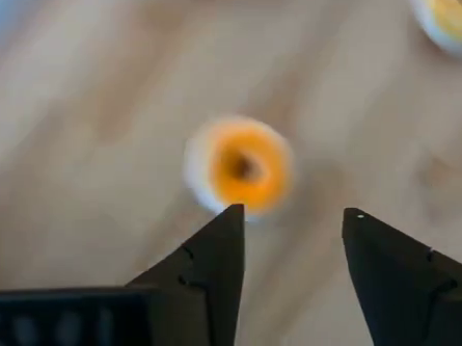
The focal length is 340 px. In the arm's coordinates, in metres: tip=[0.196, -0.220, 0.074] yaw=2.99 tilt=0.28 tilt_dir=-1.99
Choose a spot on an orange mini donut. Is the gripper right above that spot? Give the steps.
Orange mini donut: at (238, 165)
Going straight down, the gripper lands at: (276, 187)
Gap right in the image: about -0.021 m
Gap up in the image: about 0.012 m
Image right, in the arm's axes = (cos(yaw), sin(yaw)) = (cos(2.99), sin(2.99)) = (-0.989, 0.151)
Image up, in the arm's axes = (-sin(yaw), cos(yaw)) = (-0.151, -0.989)
Move = gap right * image right + gap up * image up = -0.021 * (-0.989, 0.151) + 0.012 * (-0.151, -0.989) = (0.019, -0.015) m
New position = tip + move = (0.196, -0.220) + (0.019, -0.015) = (0.215, -0.235) m
Distance to move = sqrt(0.019^2 + (-0.015)^2) = 0.024 m
Lined up (within 0.02 m)? 0.024 >= 0.02, so no
